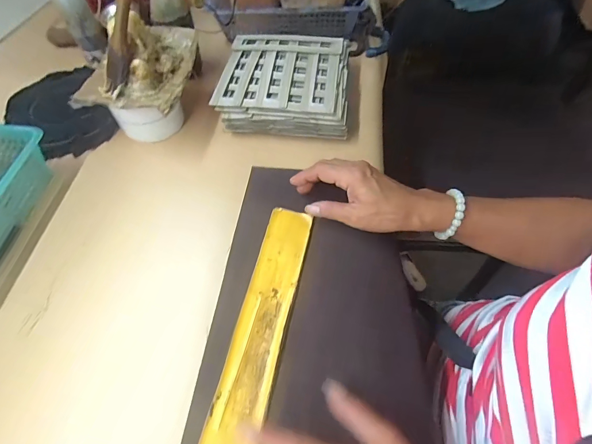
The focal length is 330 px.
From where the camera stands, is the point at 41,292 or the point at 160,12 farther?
the point at 160,12

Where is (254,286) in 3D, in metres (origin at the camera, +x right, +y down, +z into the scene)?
(-0.042, 0.065, 0.336)

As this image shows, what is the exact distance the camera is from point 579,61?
1314mm

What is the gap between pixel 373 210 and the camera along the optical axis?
31.9 cm

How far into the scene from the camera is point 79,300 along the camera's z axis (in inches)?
13.85

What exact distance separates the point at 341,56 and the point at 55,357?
19.12 inches

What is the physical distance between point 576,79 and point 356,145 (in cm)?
157.2

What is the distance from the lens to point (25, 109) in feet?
1.501

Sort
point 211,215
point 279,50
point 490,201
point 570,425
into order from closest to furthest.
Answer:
point 570,425, point 490,201, point 211,215, point 279,50

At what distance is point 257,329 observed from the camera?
1.034 feet

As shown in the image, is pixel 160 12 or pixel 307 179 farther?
pixel 160 12

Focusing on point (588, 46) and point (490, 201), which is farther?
point (588, 46)

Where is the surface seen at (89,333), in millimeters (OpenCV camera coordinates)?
(-213, 115, 345)

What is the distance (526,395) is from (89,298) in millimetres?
392

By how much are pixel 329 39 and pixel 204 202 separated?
0.957ft

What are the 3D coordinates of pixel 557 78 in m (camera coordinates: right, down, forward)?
(1.097, -0.602, 1.399)

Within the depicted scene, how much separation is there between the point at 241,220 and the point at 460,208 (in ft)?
0.815

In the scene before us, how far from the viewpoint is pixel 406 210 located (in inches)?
12.59

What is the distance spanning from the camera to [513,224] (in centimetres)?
31.6

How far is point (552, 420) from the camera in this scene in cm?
18.2

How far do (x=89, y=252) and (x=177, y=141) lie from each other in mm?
174

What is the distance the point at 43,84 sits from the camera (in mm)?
492

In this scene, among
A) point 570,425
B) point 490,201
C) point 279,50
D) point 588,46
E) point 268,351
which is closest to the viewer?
point 570,425
